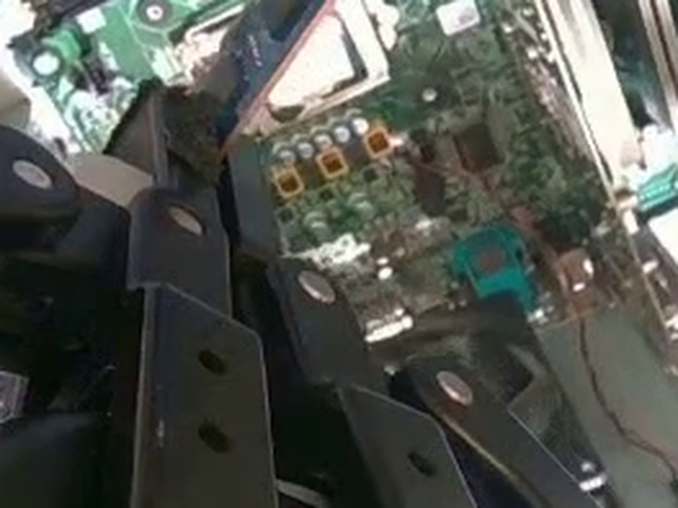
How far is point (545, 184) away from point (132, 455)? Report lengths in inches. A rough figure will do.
around 14in
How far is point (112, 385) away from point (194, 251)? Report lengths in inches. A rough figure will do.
around 1in
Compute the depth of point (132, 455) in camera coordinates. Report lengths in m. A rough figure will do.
around 0.08m
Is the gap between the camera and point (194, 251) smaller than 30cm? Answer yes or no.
yes
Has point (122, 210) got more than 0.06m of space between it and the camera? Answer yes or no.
yes
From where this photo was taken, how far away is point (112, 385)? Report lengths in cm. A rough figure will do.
around 9cm
